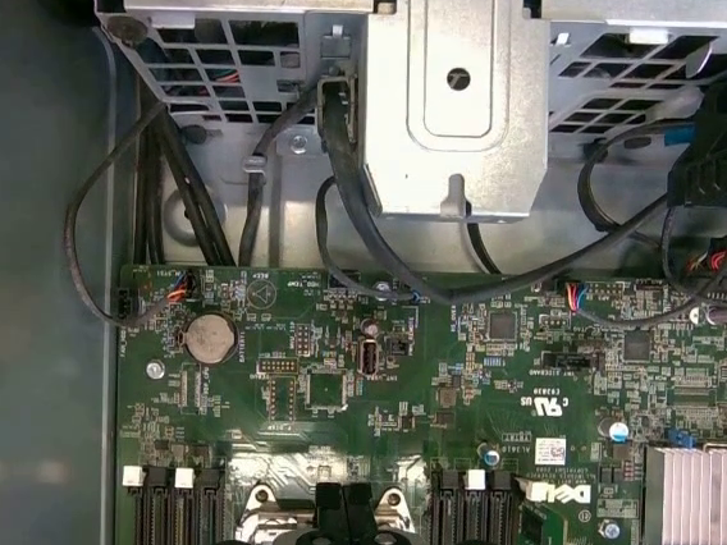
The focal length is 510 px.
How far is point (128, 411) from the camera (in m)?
0.21
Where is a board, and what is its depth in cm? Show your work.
Location: (341, 385)
Opposite edges: (117, 423), (666, 446)
Size in pixels = sqrt((666 - 117)^2 + (446 - 423)^2) = 549 px
Physical size ≈ 23.3 cm
Distance = focal length * physical size / size in pixels = 510 * 23.3 / 549 = 21.6 cm
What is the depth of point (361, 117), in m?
0.14
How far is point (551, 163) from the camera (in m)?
0.23
